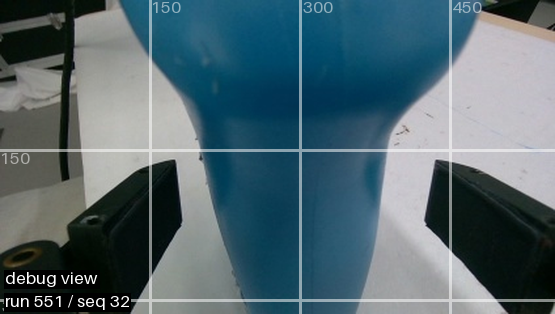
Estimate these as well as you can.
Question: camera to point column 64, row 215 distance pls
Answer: 0.357m.

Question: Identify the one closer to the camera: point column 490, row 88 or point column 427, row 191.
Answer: Point column 427, row 191.

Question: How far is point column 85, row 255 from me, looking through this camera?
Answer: 0.061m.

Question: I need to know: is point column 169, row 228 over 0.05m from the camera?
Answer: Yes.

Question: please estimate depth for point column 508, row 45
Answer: 0.331m.

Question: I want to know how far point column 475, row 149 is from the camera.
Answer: 0.216m.

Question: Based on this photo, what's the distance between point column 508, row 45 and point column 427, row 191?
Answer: 0.269m.

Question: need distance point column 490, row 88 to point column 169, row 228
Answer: 0.314m.

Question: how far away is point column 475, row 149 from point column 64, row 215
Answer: 0.451m.

